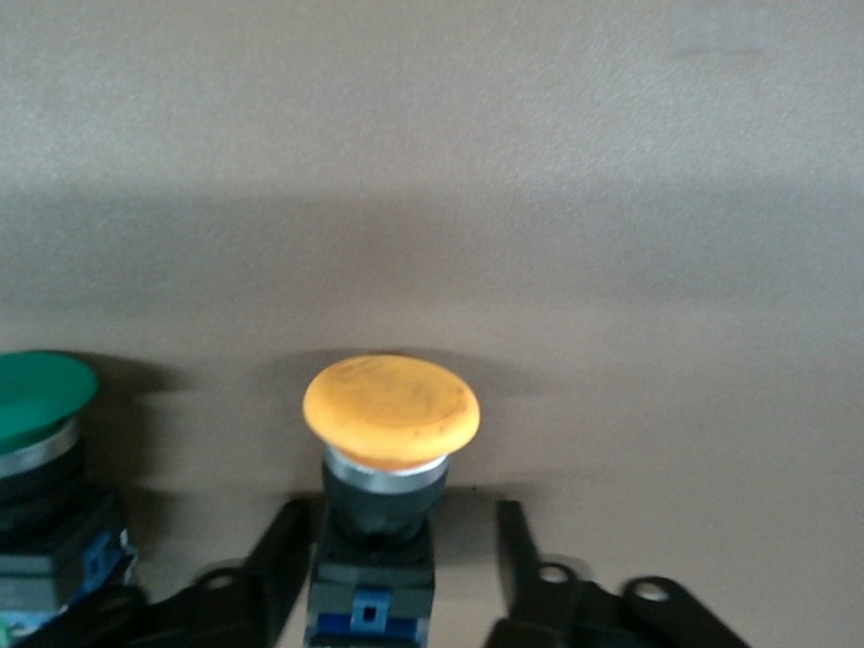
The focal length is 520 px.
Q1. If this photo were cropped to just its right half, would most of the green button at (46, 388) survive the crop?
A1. no

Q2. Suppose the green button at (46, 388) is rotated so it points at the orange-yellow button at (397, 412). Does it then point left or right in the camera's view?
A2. right

